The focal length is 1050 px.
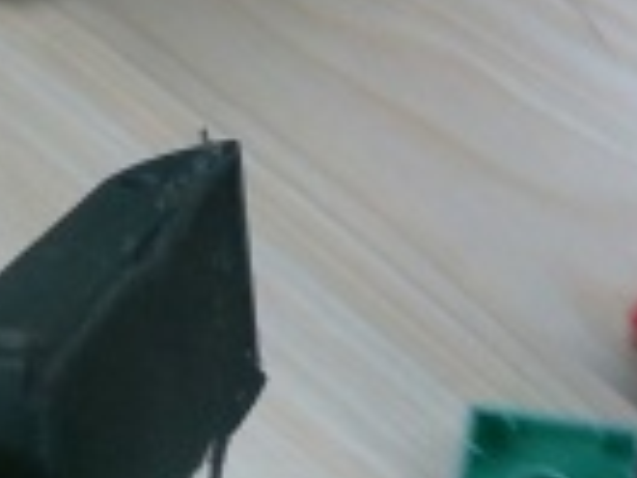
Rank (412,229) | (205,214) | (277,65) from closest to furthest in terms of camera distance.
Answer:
1. (205,214)
2. (412,229)
3. (277,65)

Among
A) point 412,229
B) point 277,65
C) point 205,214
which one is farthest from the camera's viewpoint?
point 277,65

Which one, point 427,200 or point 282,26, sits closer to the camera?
point 427,200

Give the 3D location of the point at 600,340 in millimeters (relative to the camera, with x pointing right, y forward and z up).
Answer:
(57, 210, -21)

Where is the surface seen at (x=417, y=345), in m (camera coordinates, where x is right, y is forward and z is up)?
(0.021, 0.220, -0.022)

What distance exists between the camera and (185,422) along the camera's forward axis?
8.7cm

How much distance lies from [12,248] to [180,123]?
4.5 centimetres

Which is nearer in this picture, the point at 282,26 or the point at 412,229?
the point at 412,229

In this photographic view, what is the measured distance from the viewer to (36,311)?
0.074m

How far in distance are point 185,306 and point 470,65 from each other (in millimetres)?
164

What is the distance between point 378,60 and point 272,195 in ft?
0.129

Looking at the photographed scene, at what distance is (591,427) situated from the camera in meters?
0.181

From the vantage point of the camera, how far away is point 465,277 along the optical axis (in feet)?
0.728

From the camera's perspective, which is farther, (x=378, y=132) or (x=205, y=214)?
(x=378, y=132)

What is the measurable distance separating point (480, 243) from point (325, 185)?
3.7cm

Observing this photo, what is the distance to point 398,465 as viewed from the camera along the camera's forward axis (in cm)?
21.4

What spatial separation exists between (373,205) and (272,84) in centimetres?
4.0

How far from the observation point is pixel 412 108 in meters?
0.237

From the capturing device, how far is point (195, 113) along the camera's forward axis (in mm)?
251

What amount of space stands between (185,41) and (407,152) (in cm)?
6.3

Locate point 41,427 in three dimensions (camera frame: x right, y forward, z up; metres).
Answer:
(-0.016, 0.069, -0.011)

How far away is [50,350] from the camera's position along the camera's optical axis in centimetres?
7.0

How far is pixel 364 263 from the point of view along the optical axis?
0.751 ft
